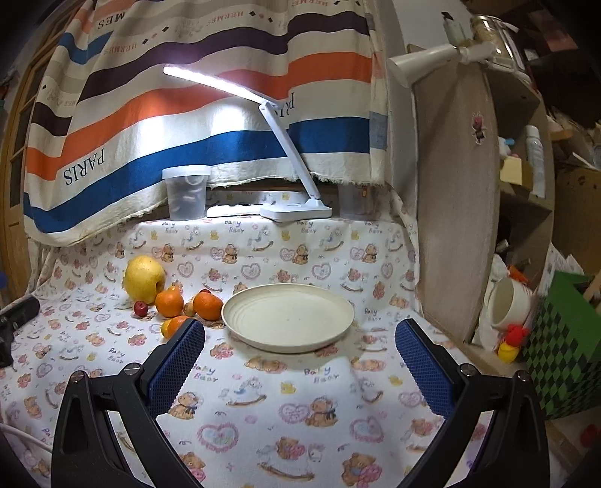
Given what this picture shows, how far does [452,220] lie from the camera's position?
12.70 inches

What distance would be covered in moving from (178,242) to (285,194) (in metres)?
0.26

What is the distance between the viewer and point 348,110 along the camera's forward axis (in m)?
0.33

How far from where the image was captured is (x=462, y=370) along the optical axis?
2.33 inches

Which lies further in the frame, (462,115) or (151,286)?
(151,286)

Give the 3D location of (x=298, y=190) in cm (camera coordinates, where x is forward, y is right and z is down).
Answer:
(52.1, -0.4, -14.6)

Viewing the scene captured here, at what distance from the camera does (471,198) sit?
10.72 inches

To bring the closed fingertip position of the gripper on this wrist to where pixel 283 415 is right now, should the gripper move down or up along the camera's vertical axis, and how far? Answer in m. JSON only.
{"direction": "down", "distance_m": 0.113}

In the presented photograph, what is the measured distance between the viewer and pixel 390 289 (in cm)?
42.8

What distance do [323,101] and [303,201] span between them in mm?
237

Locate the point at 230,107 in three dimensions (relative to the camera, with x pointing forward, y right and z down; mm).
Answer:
(378, -139, -289)

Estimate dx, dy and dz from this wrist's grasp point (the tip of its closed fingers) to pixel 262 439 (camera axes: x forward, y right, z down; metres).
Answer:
(0.016, -0.033, 0.120)

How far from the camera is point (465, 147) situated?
0.867ft

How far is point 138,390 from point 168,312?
309 millimetres

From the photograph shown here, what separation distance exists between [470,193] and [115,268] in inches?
27.24

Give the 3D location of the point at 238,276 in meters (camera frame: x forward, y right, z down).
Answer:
(0.421, -0.116, 0.043)

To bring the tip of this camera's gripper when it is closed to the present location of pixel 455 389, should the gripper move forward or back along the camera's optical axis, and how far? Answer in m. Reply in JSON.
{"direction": "back", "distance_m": 0.076}

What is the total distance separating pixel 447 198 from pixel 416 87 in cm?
26.3

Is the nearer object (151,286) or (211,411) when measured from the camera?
(211,411)

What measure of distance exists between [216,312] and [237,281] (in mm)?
104

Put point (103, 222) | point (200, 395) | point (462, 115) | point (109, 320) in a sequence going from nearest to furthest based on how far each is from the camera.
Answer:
point (200, 395)
point (462, 115)
point (109, 320)
point (103, 222)

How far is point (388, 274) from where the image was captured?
16.87 inches

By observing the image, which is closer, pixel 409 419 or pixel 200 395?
pixel 409 419

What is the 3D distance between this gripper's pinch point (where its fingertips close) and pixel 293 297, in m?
0.29

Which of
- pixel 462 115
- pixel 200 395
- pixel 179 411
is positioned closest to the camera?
pixel 179 411

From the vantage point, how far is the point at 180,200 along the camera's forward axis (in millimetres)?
398

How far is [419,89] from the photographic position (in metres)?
0.35
